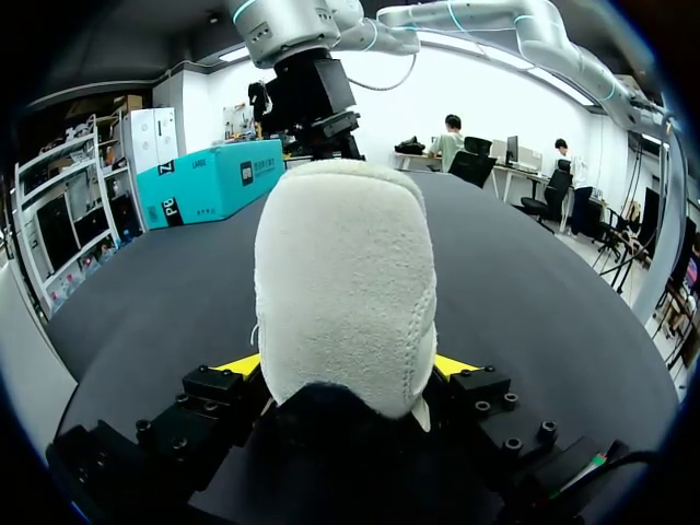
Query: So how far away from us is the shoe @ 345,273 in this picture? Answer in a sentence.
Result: The shoe @ 345,273 sits about 6.7 centimeters away.
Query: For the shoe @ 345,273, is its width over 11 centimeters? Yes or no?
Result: no
